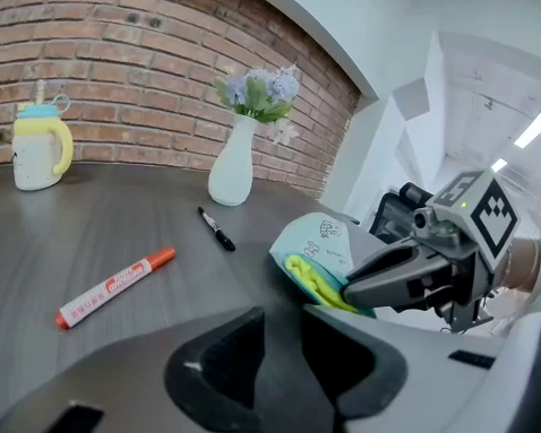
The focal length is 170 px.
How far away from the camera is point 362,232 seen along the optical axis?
0.559 m

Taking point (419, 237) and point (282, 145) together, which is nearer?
point (419, 237)

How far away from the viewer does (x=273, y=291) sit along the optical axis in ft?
0.677

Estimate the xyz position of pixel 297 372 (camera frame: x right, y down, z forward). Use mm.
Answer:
(22, 140, 118)

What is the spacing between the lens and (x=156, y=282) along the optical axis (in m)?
0.163

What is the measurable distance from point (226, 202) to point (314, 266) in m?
0.290

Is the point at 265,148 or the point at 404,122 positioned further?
the point at 404,122

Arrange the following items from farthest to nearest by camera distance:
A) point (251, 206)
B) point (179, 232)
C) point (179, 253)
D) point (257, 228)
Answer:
point (251, 206)
point (257, 228)
point (179, 232)
point (179, 253)

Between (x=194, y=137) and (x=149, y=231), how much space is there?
0.445 metres

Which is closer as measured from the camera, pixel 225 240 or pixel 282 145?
pixel 225 240

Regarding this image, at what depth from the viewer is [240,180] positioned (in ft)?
1.281

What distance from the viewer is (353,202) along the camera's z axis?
3.432 feet

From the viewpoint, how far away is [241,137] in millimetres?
358

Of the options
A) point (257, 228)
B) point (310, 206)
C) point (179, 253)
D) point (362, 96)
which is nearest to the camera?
point (179, 253)

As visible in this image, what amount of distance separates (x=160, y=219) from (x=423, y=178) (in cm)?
402.5

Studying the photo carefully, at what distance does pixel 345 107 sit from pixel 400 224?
2.706 feet

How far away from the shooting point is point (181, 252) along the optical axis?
0.218m

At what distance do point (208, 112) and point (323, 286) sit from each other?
2.089 ft

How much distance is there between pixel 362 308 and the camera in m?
0.143

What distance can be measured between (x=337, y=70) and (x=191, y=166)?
87.5 cm

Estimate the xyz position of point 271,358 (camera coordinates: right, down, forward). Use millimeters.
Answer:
(-1, 129, 126)

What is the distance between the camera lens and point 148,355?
0.096 metres

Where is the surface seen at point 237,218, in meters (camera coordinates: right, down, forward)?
(-0.071, 0.005, 0.362)
